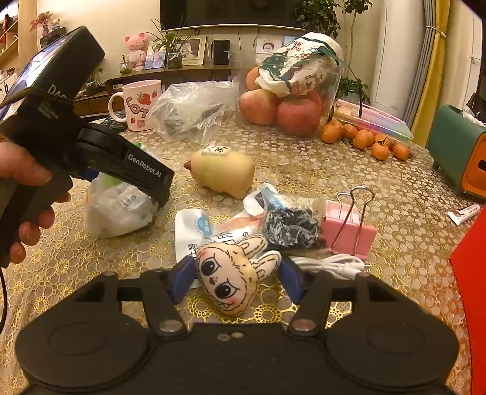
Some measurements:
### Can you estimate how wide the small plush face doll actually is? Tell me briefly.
About 5.0 centimeters.

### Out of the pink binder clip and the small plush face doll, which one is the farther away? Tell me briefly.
Farther: the pink binder clip

